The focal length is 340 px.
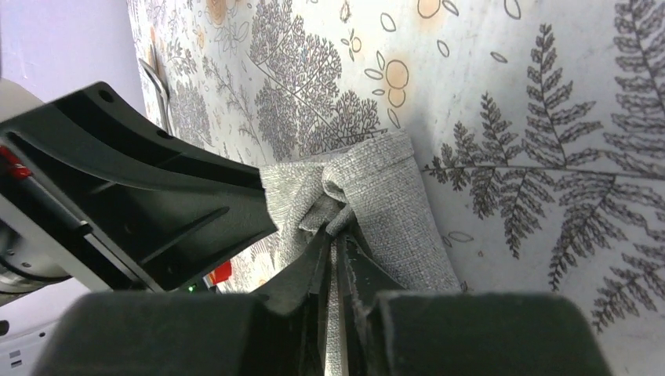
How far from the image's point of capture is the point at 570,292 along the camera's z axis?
0.293 ft

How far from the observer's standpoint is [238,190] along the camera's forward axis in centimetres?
16.2

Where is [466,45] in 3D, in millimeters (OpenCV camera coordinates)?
(37, -42, 97)

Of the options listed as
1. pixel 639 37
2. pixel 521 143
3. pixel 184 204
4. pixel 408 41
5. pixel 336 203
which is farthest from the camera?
pixel 184 204

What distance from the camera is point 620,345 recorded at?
83 mm

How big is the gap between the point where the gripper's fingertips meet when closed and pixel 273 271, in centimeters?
13.0

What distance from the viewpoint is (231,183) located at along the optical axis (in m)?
0.180

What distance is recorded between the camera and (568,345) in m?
0.030

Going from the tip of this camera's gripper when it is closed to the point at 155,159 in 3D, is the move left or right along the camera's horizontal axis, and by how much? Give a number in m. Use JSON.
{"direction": "left", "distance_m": 0.091}

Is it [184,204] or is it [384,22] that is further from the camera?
[184,204]

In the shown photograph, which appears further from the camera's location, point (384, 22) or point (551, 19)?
point (384, 22)

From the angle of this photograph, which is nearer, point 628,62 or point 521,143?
point 628,62

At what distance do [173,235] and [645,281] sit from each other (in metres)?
0.174

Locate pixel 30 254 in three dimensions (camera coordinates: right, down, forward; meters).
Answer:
(-0.146, 0.030, 0.160)

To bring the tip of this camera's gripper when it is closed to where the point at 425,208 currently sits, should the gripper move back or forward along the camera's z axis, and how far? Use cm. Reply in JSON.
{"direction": "back", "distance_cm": 3.1}

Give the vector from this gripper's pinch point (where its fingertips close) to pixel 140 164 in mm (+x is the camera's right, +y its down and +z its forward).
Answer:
(-87, -30, 2)

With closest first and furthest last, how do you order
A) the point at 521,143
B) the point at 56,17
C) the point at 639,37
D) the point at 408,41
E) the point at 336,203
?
the point at 639,37 → the point at 521,143 → the point at 408,41 → the point at 336,203 → the point at 56,17

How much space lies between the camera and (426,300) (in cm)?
3.3

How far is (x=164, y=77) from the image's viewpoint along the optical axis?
1.335 ft

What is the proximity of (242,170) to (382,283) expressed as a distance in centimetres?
12.0

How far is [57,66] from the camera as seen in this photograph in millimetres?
517

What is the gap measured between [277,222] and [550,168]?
10.7 centimetres

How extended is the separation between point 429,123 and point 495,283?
56 mm

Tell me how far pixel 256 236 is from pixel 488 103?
0.410 ft

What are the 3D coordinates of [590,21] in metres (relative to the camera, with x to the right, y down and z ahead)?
(0.055, -0.037, 0.073)

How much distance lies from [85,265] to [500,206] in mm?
173

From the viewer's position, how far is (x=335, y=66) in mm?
146
